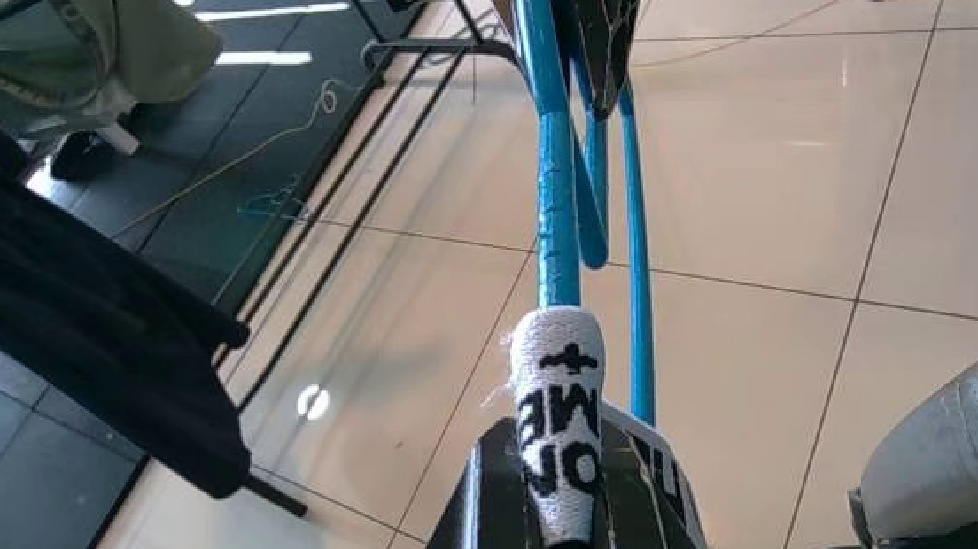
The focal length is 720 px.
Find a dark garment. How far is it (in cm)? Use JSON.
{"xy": [22, 275], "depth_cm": 85.2}
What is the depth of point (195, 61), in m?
1.013
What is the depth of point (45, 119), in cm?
96.4
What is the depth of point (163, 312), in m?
0.948
